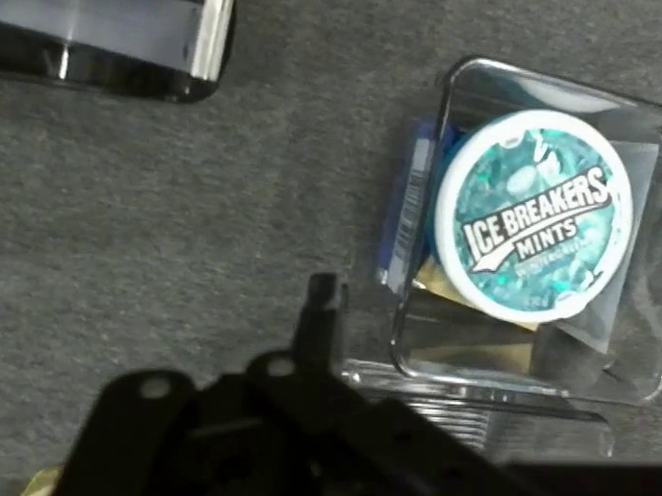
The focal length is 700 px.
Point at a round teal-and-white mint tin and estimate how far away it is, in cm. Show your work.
Location: (534, 216)
Edge pixels: (507, 320), (559, 112)
Span in pixels = √((559 - 507)² + (320 - 112)²) = 214 px
True span ≈ 7.4 cm
Distance = focal length × true span / span in pixels = 700 × 7.4 / 214 = 24.2 cm
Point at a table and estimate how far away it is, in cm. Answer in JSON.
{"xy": [84, 194], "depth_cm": 25.9}
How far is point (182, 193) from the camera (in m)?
0.268
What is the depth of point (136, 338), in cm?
27.1
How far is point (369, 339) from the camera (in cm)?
29.0
